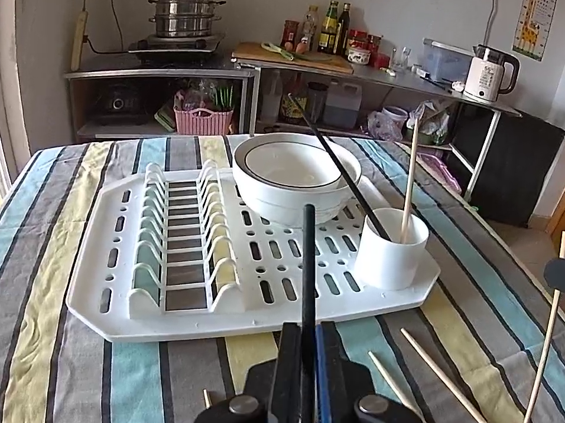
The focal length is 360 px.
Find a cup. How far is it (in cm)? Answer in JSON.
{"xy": [385, 265], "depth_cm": 35.5}
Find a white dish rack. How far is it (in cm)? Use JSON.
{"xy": [175, 257], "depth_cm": 37.1}
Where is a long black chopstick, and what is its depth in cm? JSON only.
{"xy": [378, 228], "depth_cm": 37.4}
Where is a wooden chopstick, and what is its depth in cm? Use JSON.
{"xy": [457, 393], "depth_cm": 28.7}
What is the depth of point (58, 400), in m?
0.22
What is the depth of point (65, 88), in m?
1.06
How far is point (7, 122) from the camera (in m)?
0.85
